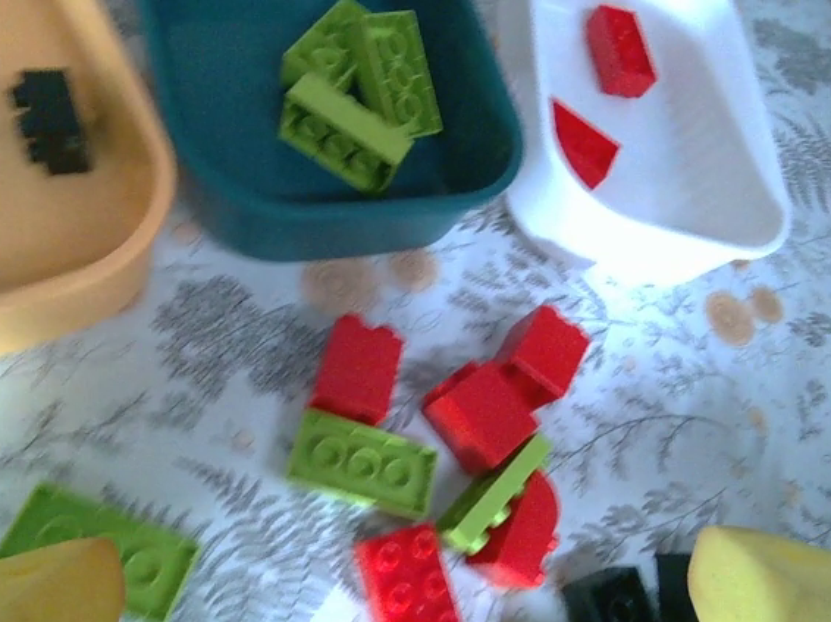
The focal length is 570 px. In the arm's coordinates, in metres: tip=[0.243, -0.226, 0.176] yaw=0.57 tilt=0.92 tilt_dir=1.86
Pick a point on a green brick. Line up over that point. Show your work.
Green brick: at (367, 465)
Where the gripper would land: (268, 587)
Error right in the image: about 0.038 m
Error up in the image: about 0.049 m
Image right, in the arm's axes = (cos(yaw), sin(yaw)) = (cos(0.57), sin(0.57)) = (0.842, 0.540)
Image up, in the arm's axes = (-sin(yaw), cos(yaw)) = (-0.540, 0.842)
Move = error right * image right + error up * image up = 0.038 * (0.842, 0.540) + 0.049 * (-0.540, 0.842) = (0.006, 0.062) m
Target = tip + move = (0.243, -0.226) + (0.006, 0.062) = (0.249, -0.164) m
Distance to move = sqrt(0.006^2 + 0.062^2) = 0.062 m
Already lined up (within 0.02 m)? 0.062 >= 0.02, so no
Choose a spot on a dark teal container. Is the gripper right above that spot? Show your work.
Dark teal container: at (218, 116)
Where the gripper would land: (268, 587)
Error right in the image: about -0.046 m
Error up in the image: about 0.227 m
Image right, in the arm's axes = (cos(yaw), sin(yaw)) = (cos(0.57), sin(0.57)) = (0.842, 0.540)
Image up, in the arm's axes = (-sin(yaw), cos(yaw)) = (-0.540, 0.842)
Move = error right * image right + error up * image up = -0.046 * (0.842, 0.540) + 0.227 * (-0.540, 0.842) = (-0.161, 0.166) m
Target = tip + move = (0.243, -0.226) + (-0.161, 0.166) = (0.082, -0.060) m
Distance to move = sqrt((-0.161)^2 + 0.166^2) = 0.231 m
Lined up (within 0.02 m)? 0.231 >= 0.02, so no
